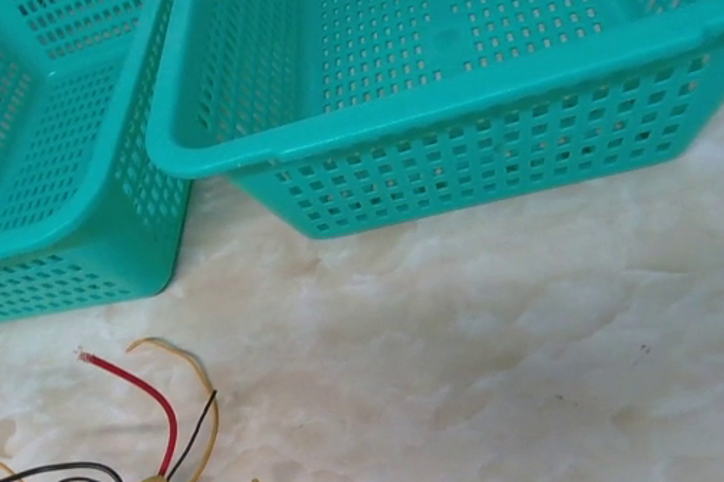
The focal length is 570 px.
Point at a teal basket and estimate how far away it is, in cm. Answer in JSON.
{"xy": [531, 89], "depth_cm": 18.3}
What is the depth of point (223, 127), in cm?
28.5
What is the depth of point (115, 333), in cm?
34.3
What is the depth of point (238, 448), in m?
0.274
